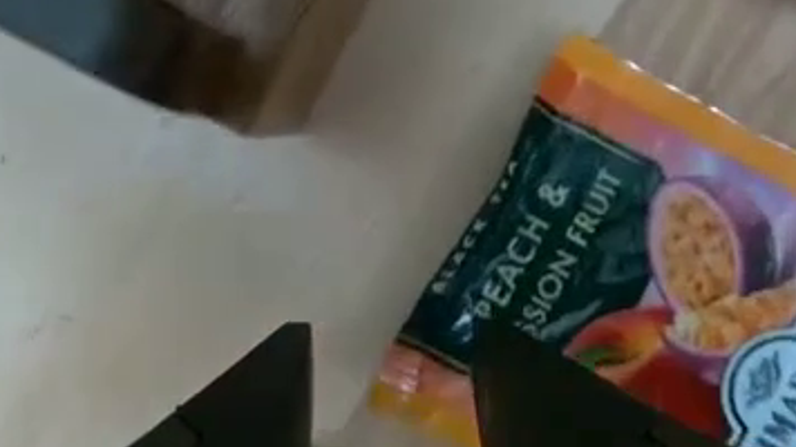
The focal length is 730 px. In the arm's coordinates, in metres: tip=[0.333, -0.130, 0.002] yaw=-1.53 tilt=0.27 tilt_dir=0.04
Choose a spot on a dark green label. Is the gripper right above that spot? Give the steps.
Dark green label: at (546, 264)
Where the gripper would land: (394, 345)
Offset right in the image ≈ 0.024 m
Offset up in the image ≈ 0.013 m
Image right, in the arm's axes = (cos(yaw), sin(yaw)) = (cos(-1.53), sin(-1.53)) = (0.041, -0.999)
Image up, in the arm's axes = (-sin(yaw), cos(yaw)) = (0.999, 0.041)
Move = offset right × image right + offset up × image up = 0.024 × (0.041, -0.999) + 0.013 × (0.999, 0.041) = (0.014, -0.023) m
New position = tip + move = (0.333, -0.130) + (0.014, -0.023) = (0.347, -0.153) m
Distance to move = √(0.014² + (-0.023)²) = 0.027 m
Lined up (within 0.02 m)? 0.027 ≥ 0.02, so no
